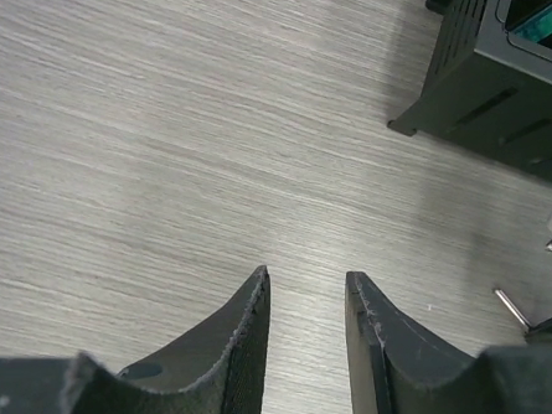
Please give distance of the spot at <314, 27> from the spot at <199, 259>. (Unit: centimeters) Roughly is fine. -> 18 centimeters.
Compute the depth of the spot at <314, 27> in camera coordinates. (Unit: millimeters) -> 348 millimeters.
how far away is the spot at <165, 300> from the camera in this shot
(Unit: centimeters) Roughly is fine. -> 32 centimeters.
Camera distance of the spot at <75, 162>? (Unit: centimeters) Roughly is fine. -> 32 centimeters.
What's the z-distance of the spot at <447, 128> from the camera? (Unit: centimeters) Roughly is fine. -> 31 centimeters.
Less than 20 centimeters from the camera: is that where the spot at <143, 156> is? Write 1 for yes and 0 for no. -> 0
